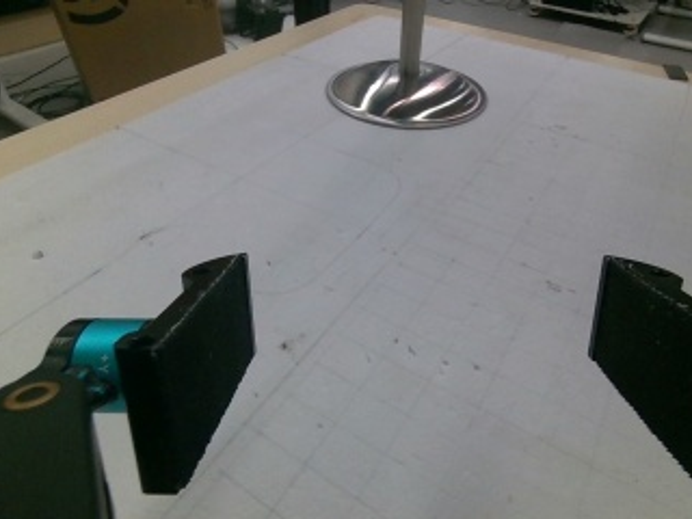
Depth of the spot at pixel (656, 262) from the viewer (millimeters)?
Depth: 268 mm.

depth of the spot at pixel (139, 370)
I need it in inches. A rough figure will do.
About 3 in.

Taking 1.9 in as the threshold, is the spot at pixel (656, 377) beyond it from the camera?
yes

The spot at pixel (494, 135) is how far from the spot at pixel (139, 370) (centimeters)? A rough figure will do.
Somewhere around 37 cm.

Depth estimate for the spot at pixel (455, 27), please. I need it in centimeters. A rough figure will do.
It's roughly 62 cm from the lens.

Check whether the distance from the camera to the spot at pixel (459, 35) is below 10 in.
no

